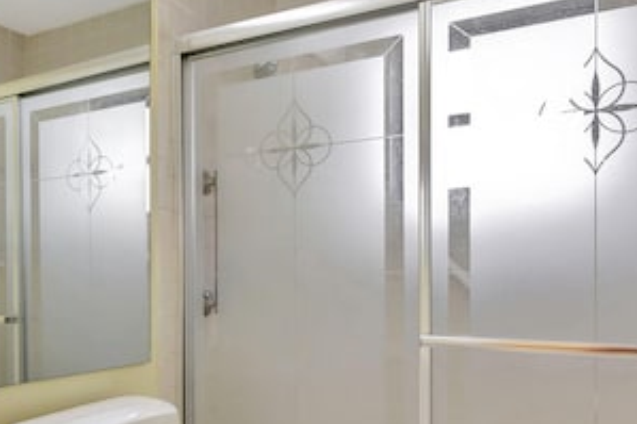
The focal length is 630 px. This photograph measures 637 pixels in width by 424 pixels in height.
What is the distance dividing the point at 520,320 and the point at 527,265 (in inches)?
5.4

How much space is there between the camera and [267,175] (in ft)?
6.36

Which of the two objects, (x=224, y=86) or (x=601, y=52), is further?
(x=224, y=86)

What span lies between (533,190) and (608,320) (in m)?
0.34

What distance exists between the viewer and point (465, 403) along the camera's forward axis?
169cm

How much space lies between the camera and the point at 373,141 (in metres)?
1.84

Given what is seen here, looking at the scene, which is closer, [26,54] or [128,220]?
[26,54]

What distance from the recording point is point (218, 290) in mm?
1953

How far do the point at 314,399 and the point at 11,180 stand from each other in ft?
3.43

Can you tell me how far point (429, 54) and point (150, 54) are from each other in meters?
0.78

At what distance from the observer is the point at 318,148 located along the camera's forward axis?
189cm

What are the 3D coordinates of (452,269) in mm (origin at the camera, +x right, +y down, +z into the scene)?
(327, 154, 1723)

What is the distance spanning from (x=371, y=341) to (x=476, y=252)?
1.17 ft

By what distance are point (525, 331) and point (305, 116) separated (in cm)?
83

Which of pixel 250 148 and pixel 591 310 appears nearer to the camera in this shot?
pixel 591 310

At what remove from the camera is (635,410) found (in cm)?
158

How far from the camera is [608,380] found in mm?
1603

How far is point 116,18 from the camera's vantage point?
1750mm

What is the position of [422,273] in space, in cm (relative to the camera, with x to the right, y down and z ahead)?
(26, 17, 174)

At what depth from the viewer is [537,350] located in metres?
1.64

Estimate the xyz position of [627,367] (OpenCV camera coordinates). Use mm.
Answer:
(679, 363, 1595)
